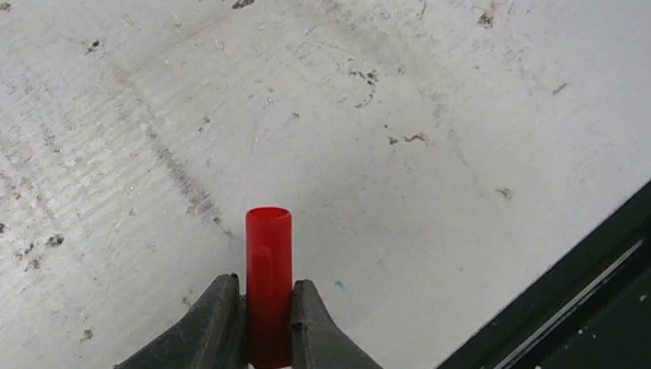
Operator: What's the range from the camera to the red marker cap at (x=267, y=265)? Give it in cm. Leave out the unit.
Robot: 12.2
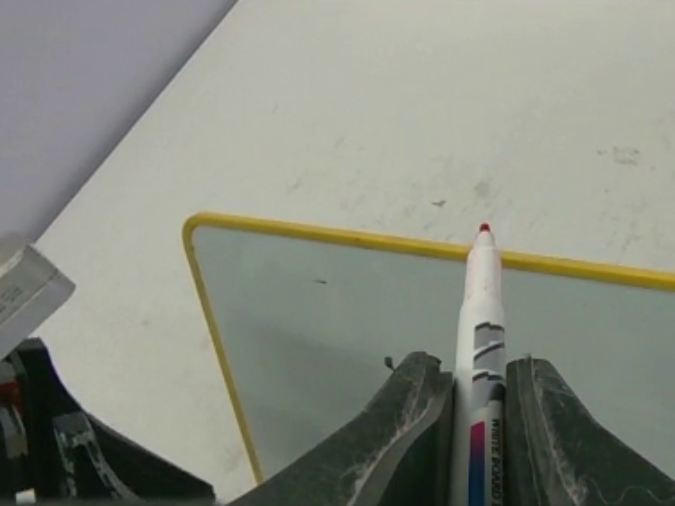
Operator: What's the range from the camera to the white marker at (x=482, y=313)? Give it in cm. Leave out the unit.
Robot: 15.6
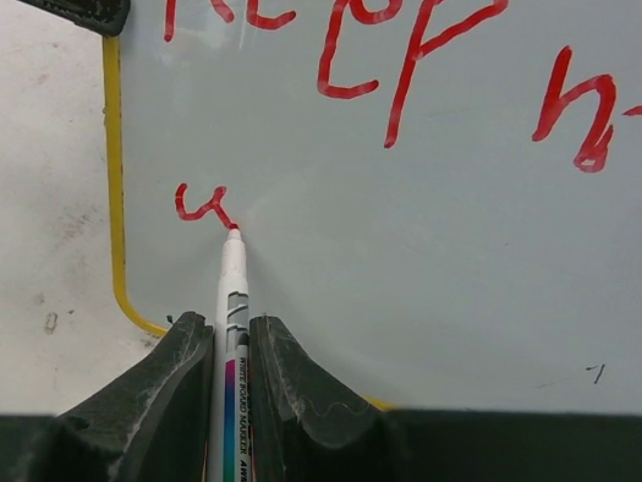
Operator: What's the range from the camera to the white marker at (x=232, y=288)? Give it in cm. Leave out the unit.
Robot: 15.6
